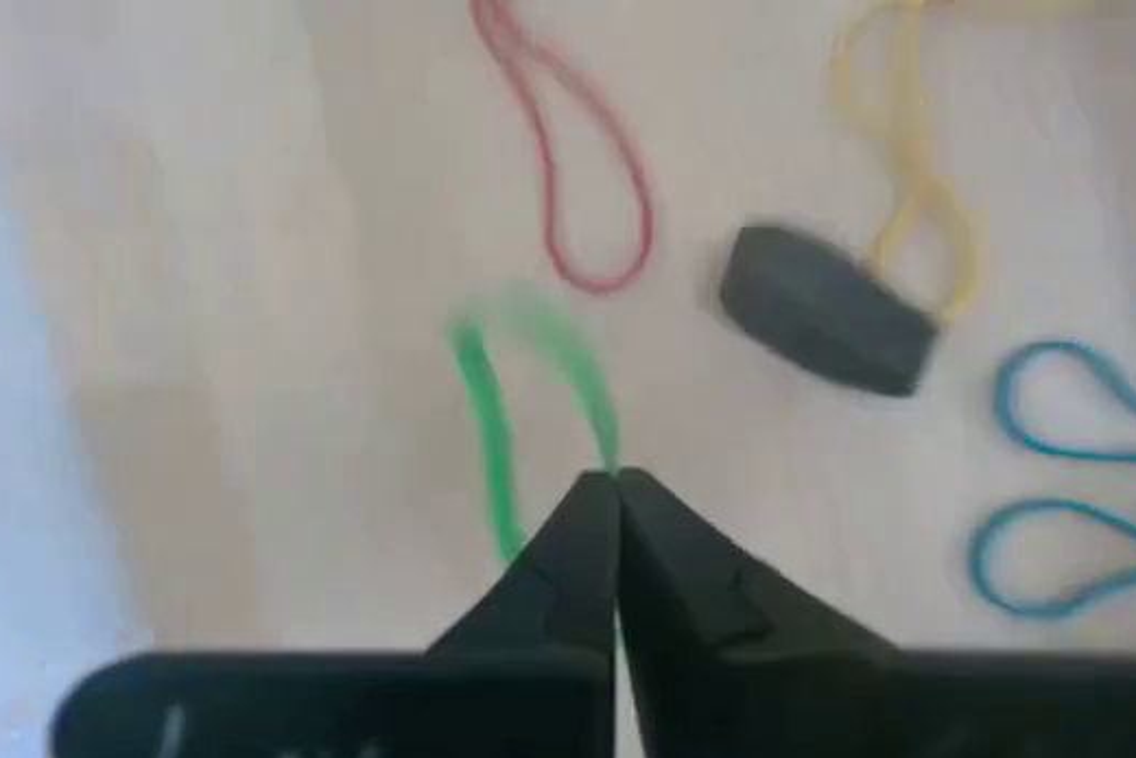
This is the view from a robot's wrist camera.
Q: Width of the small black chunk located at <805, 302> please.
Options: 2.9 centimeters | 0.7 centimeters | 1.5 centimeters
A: 2.9 centimeters
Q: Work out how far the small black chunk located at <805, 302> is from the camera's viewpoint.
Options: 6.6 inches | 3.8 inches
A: 6.6 inches
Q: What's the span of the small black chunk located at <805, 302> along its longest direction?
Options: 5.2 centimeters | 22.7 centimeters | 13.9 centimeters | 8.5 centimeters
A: 5.2 centimeters
